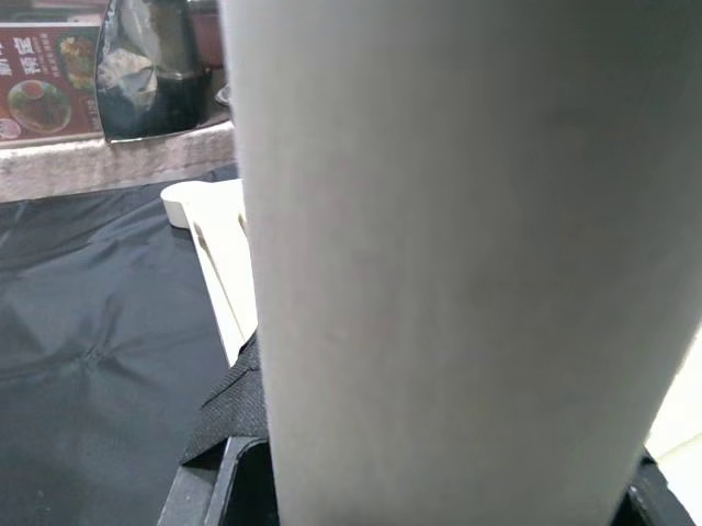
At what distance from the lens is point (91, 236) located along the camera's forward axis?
0.47 m

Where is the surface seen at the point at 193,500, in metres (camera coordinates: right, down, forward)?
(-0.022, 0.034, 0.062)

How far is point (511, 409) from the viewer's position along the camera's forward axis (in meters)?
0.05

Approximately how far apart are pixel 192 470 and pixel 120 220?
50.0 centimetres

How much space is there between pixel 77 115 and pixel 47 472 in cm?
75.1

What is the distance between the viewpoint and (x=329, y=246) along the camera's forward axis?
4.6 centimetres

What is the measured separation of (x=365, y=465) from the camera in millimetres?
56

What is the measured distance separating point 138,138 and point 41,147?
16.3 cm

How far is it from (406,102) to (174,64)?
3.060 ft

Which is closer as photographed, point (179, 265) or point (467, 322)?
point (467, 322)

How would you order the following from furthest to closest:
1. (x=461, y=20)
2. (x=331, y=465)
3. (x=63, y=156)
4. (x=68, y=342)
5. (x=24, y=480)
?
(x=63, y=156) > (x=68, y=342) > (x=24, y=480) > (x=331, y=465) > (x=461, y=20)

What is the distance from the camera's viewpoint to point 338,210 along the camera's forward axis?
0.145 feet

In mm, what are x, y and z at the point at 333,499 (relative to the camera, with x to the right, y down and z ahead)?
(-2, 33, 60)

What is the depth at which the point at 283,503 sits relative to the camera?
66mm

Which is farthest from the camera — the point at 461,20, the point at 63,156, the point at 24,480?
the point at 63,156

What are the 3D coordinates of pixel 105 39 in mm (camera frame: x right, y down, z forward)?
(-421, -380, 761)

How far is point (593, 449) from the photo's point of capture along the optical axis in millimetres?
53

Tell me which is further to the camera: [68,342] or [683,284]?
[68,342]

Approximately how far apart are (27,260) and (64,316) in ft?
0.41

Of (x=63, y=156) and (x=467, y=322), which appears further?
(x=63, y=156)

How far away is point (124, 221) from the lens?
49.7 cm

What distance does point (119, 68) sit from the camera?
2.557ft
